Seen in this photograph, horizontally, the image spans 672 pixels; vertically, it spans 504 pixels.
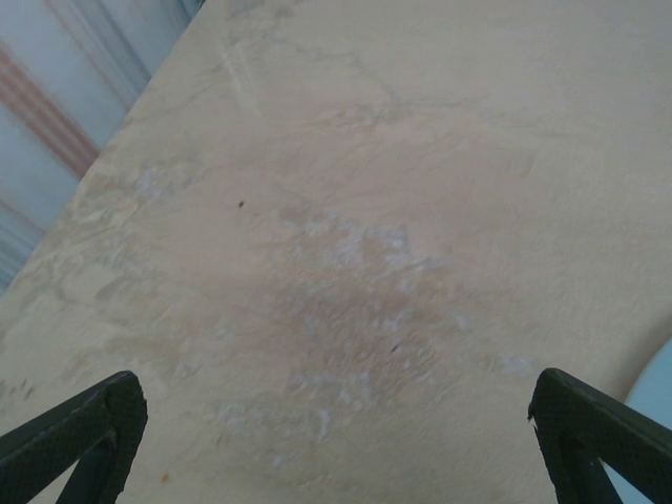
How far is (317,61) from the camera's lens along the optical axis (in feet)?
0.984

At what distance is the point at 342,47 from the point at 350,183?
13.4cm

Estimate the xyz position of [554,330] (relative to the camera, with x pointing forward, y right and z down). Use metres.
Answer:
(0.167, 0.092, 0.033)

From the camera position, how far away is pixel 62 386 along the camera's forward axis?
0.199 m

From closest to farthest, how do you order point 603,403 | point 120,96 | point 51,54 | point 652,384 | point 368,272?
point 603,403
point 652,384
point 368,272
point 51,54
point 120,96

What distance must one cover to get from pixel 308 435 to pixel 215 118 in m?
0.221

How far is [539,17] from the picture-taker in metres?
0.277

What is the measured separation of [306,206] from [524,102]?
0.142 meters

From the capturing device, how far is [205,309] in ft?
0.677

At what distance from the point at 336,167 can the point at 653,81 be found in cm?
18.4

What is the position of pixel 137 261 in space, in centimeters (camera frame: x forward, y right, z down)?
(23.2, -11.1, 0.7)

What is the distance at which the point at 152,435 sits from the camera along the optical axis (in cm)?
17.8

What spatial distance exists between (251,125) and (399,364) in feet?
0.615

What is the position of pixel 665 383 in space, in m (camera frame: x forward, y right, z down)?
(0.145, 0.120, 0.048)

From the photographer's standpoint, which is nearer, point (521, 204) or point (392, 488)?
point (392, 488)

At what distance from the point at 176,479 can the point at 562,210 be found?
8.26 inches

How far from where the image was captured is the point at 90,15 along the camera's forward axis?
32.1 centimetres

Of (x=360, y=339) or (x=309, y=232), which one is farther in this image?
(x=309, y=232)

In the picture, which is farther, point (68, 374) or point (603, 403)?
point (68, 374)

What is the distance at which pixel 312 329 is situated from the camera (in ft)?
0.621

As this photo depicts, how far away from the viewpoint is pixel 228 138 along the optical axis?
274 mm

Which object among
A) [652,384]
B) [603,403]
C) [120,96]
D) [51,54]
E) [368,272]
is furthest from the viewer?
[120,96]

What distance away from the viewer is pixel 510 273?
0.184 m
